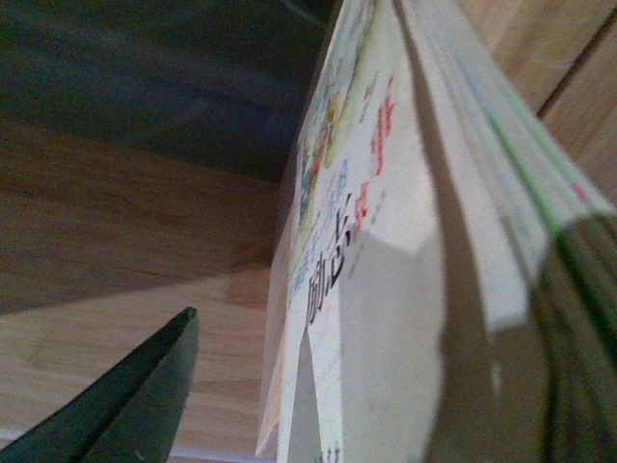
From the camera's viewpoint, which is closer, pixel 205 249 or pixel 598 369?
pixel 598 369

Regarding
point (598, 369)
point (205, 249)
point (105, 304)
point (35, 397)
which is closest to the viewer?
point (598, 369)

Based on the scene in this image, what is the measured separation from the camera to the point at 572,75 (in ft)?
0.264

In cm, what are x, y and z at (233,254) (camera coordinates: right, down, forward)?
(-6.9, 1.7, 35.5)

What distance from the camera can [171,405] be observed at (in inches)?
3.33

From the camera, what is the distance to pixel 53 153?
1.250 feet

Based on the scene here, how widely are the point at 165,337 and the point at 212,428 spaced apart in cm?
19.5

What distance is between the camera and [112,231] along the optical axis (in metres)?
0.332

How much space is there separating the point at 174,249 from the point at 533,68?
0.311 m

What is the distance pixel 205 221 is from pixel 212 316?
4.37 inches

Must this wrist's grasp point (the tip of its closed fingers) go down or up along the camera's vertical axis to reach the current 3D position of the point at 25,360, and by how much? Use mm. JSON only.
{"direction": "down", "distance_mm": 56}

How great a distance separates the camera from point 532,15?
2.94 inches

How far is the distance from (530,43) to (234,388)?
0.259m

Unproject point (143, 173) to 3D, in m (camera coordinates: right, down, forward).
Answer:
(-0.174, -0.066, 0.401)

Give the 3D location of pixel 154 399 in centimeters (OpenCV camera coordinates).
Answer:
(-3.1, 3.3, 7.7)

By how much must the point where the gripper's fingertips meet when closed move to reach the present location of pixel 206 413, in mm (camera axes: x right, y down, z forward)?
(-75, 95, 152)

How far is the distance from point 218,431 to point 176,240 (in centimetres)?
16.9

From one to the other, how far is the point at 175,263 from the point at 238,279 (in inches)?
2.16

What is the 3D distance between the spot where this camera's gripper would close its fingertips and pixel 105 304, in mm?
243

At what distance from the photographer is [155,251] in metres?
0.331

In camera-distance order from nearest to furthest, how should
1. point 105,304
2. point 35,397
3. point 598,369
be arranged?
point 598,369, point 35,397, point 105,304

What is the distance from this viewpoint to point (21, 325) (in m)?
0.253

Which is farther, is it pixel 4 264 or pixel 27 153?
pixel 27 153

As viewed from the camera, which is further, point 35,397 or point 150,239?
point 150,239

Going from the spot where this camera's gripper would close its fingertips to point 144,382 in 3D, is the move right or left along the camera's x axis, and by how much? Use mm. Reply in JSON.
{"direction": "left", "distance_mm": 39}

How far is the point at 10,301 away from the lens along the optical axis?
0.859ft

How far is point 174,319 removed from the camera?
0.092 meters
